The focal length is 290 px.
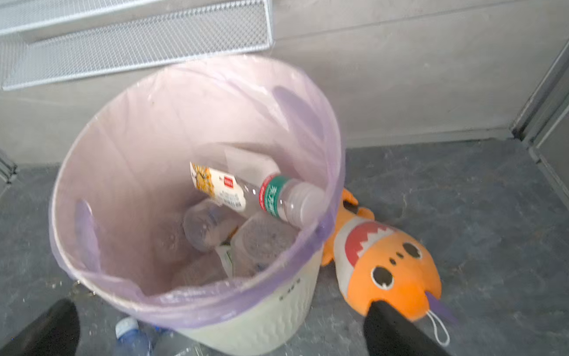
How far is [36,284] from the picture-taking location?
19.34 inches

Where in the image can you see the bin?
(258, 322)

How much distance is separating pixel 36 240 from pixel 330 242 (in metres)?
0.585

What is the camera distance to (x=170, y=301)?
0.179m

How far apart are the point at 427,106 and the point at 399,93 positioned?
0.200ft

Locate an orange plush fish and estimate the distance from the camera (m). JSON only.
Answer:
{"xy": [385, 268], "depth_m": 0.392}

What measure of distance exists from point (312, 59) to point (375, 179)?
0.232 meters

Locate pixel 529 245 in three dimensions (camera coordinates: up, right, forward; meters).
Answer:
(-0.082, 0.333, 0.508)

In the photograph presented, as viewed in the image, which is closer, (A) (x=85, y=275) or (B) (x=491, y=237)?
(A) (x=85, y=275)

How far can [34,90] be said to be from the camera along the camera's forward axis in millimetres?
506

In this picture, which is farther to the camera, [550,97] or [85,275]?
[550,97]

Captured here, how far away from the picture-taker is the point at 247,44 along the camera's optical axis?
0.348 metres

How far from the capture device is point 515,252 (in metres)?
0.502

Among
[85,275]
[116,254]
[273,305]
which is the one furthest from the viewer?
[116,254]

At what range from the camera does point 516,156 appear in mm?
588

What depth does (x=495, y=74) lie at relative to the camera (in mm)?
547

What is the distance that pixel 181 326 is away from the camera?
203 mm

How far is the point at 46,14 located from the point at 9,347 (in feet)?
1.280

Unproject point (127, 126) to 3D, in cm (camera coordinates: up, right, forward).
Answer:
(5.8, -19.0, 32.1)
